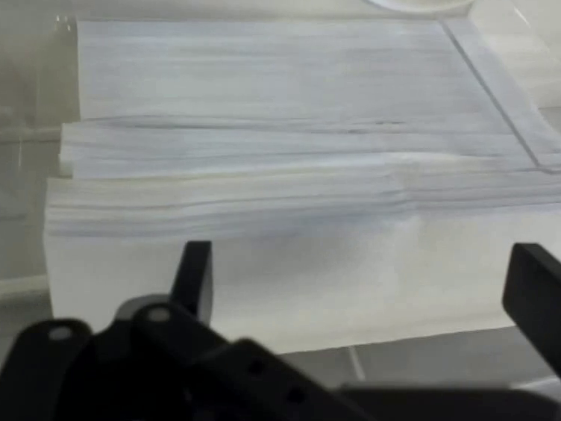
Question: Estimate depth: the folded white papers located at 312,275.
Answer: About 0.208 m.

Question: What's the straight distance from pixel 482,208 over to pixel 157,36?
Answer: Straight line: 0.176 m.

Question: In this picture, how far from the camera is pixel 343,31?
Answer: Estimated at 0.311 m.

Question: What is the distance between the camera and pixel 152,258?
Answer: Looks like 0.179 m.

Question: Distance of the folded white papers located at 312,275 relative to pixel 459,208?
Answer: Straight line: 0.061 m.

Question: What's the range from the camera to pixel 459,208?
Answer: That's 0.210 m.

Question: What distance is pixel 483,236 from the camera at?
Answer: About 0.218 m from the camera.

